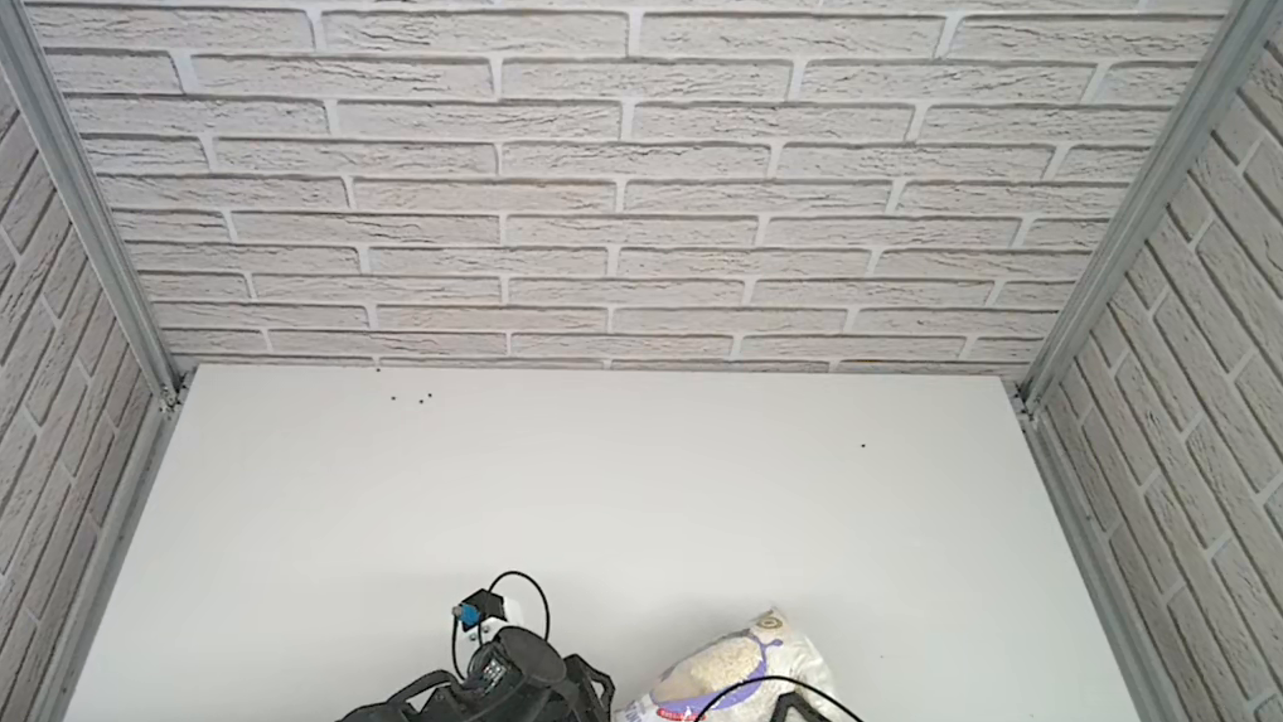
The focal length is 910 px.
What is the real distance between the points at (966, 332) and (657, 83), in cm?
55.2
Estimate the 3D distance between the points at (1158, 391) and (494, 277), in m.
0.771
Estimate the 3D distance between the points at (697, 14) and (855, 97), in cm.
19.3
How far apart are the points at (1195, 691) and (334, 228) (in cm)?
107.5
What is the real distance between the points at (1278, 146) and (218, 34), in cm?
102.0
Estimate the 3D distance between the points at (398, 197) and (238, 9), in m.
0.244
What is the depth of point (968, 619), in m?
1.027
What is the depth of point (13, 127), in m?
0.922
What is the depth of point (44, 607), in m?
0.985
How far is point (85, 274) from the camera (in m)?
1.065
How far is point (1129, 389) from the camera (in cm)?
107.3
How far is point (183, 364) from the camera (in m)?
1.242
